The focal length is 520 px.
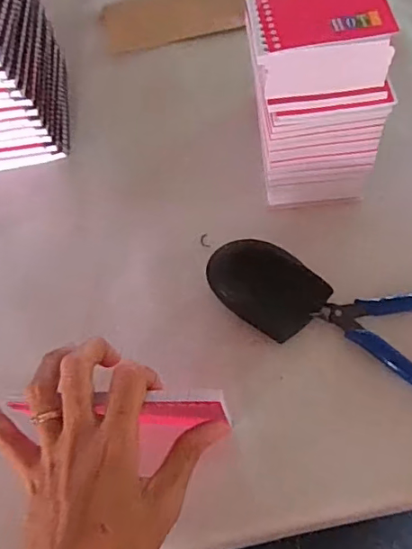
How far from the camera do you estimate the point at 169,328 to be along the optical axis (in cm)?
41.0

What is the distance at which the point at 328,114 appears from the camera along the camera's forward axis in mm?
361

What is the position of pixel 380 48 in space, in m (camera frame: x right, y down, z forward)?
(0.107, -0.138, 0.320)

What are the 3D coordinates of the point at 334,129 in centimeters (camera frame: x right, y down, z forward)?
(9.1, -10.2, 37.0)

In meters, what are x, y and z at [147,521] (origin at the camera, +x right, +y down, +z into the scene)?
(-0.031, 0.131, 0.273)

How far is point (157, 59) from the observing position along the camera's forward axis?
549mm

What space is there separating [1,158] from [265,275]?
27.6 cm

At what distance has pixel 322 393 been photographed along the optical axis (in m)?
0.363

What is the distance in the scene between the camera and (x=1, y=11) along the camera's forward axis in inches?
15.99

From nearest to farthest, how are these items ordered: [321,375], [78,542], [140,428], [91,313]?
1. [78,542]
2. [140,428]
3. [321,375]
4. [91,313]

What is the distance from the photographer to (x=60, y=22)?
55.5cm

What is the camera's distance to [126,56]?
547 mm

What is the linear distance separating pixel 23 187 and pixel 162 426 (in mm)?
289

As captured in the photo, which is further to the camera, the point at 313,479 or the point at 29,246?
the point at 29,246

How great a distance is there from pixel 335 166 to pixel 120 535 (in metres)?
0.292

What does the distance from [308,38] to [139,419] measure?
9.84 inches

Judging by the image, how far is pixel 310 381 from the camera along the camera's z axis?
14.52 inches

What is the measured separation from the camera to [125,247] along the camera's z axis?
0.447 meters

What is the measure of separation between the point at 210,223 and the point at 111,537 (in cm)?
26.6

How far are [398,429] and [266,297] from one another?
0.432 feet

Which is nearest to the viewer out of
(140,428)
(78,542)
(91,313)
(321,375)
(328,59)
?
(78,542)

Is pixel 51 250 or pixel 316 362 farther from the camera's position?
pixel 51 250
